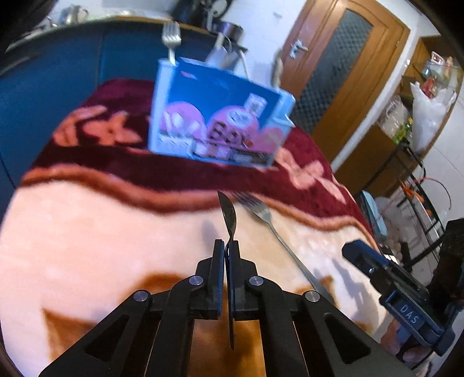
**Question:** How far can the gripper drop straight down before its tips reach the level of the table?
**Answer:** 2.8 cm

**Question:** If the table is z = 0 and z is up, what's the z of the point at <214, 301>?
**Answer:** 6.3 cm

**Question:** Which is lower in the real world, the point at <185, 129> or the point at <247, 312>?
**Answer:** the point at <185, 129>

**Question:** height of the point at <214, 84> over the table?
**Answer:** 9.8 cm

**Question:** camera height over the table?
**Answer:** 14.2 cm

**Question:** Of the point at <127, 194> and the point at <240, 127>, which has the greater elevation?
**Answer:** the point at <240, 127>

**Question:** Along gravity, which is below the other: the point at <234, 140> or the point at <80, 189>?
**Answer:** the point at <80, 189>

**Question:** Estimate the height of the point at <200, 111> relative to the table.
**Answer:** 6.3 cm

